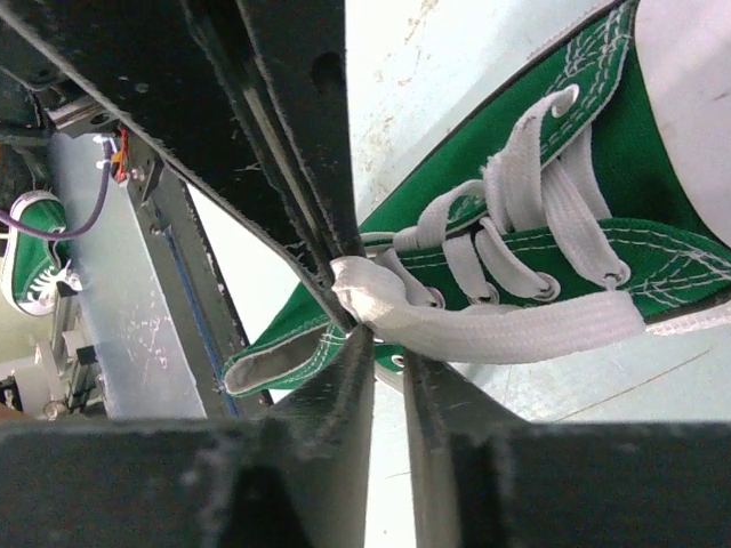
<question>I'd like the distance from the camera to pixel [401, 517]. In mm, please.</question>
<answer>Its depth is about 276 millimeters.</answer>
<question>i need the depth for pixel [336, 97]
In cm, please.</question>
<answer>Close to 10 centimeters.</answer>
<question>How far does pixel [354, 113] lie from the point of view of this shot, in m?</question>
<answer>Estimated at 0.25 meters.</answer>
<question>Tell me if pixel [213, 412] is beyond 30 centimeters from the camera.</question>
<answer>yes</answer>
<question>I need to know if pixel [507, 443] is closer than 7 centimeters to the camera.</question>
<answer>yes</answer>
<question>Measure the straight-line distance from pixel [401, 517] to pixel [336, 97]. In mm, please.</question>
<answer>Somewhere around 249 millimeters.</answer>
